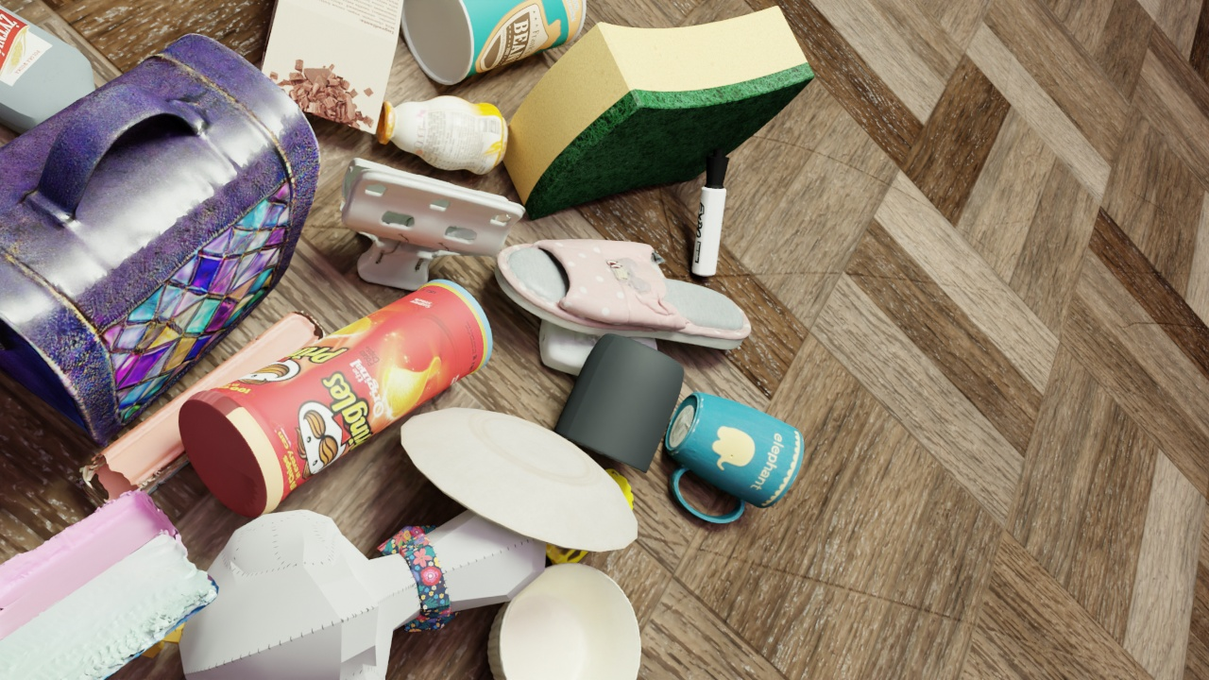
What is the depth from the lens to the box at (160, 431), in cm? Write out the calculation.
Edge pixels: (92, 490), (318, 324)
Real size parallel to the image plane ≈ 19.4 cm
Size in pixels = √((318 - 92)² + (490 - 324)²) = 280 px
Focal length ≈ 870 px
Distance = focal length × real size / size in pixels = 870 × 19.4 / 280 = 60.3 cm
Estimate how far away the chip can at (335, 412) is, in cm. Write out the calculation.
Edge pixels: (196, 470), (491, 329)
Real size parallel to the image plane ≈ 23.1 cm
Size in pixels = √((491 - 196)² + (470 - 329)²) = 327 px
Distance = focal length × real size / size in pixels = 870 × 23.1 / 327 = 61.5 cm
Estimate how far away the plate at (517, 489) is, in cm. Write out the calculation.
Edge pixels: (403, 423), (637, 527)
Real size parallel to the image plane ≈ 18.9 cm
Size in pixels = √((637 - 403)² + (527 - 423)²) = 256 px
Distance = focal length × real size / size in pixels = 870 × 18.9 / 256 = 64.2 cm
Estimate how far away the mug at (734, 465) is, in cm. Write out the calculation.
Edge pixels: (663, 446), (804, 446)
Real size parallel to the image plane ≈ 12.8 cm
Size in pixels = 804 - 663 = 141 px
Distance = focal length × real size / size in pixels = 870 × 12.8 / 141 = 79.0 cm
